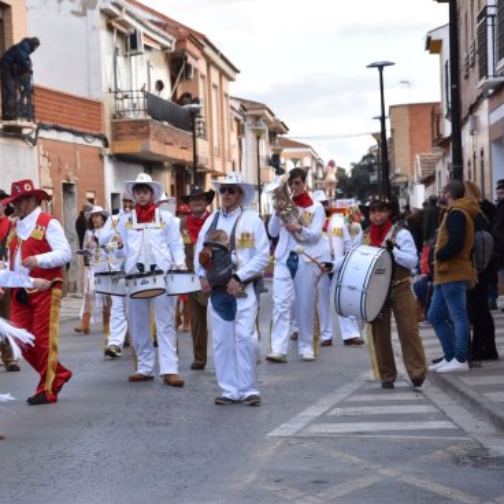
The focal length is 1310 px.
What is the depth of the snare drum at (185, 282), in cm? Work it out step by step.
Endpoints: (165, 282), (200, 283)
True size ≈ 32.4 cm
Apparent size = √((200 - 165)² + (283 - 282)²) = 35 px
Distance from the camera = focal length × true size / apparent size = 1310 × 32.4 / 35 = 1212.7 cm
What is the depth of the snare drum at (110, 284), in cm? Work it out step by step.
Endpoints: (94, 284), (125, 284)
True size ≈ 30.6 cm
Apparent size = 125 - 94 = 31 px
Distance from the camera = focal length × true size / apparent size = 1310 × 30.6 / 31 = 1293.1 cm
